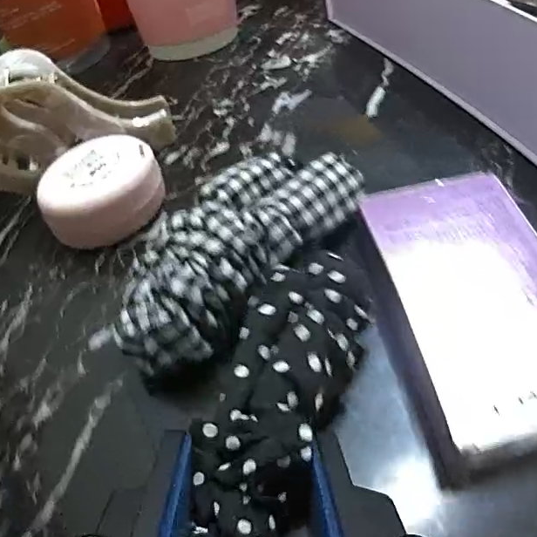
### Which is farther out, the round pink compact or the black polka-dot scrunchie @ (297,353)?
The round pink compact

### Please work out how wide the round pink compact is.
1.9 in

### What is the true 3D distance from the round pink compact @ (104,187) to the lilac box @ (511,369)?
5.8 in

